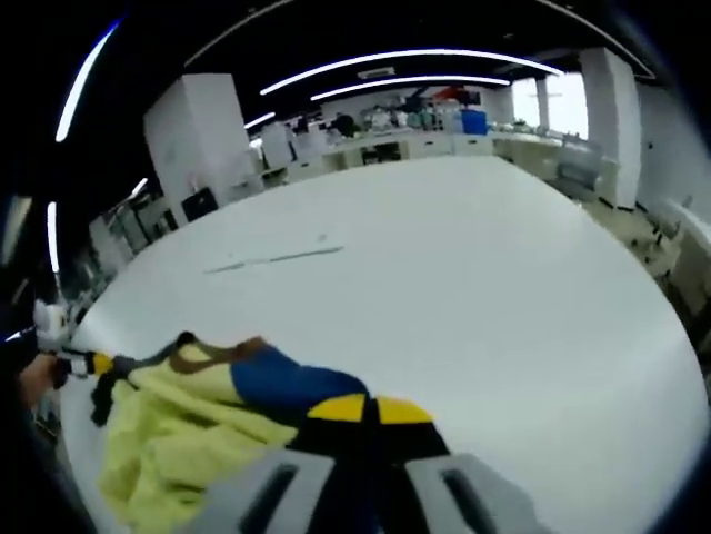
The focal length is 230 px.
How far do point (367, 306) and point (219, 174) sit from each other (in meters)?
2.84

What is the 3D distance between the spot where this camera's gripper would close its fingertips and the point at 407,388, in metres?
0.02

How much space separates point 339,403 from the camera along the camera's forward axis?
0.320 ft

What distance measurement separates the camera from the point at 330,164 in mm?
2070

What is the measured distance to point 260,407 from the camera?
0.393 ft

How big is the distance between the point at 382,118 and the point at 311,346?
5613 mm

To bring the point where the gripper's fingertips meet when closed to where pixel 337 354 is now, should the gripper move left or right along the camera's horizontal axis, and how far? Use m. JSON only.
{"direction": "left", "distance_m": 0.033}

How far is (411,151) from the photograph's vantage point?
180.6cm

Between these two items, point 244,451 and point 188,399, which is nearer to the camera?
point 244,451

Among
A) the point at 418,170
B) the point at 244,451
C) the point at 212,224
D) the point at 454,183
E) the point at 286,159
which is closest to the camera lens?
the point at 244,451

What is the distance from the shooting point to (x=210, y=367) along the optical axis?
0.14m

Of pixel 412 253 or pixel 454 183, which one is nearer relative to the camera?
pixel 412 253

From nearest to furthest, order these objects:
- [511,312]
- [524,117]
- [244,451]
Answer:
1. [244,451]
2. [511,312]
3. [524,117]

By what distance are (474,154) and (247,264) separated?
6.939 feet

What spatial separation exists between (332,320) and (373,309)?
0.04 meters

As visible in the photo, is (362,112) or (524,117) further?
(362,112)

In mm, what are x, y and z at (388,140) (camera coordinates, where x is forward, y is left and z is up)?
(1845, -209, 1339)

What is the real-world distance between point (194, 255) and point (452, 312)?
61.3 cm

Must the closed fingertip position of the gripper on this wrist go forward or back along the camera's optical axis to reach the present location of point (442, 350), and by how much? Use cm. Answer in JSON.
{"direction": "forward", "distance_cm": 3.0}

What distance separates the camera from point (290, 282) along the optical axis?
10.79 inches

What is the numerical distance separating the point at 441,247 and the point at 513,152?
2.76m

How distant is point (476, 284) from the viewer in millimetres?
200

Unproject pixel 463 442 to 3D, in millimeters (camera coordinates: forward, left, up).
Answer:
(103, -56, -89)

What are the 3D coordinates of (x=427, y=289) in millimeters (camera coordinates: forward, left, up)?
(210, -57, -3)

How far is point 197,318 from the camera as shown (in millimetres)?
261

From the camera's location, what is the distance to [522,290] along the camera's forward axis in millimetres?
177

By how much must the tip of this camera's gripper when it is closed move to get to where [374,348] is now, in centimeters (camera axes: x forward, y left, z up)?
(4.6, 0.4, 0.8)
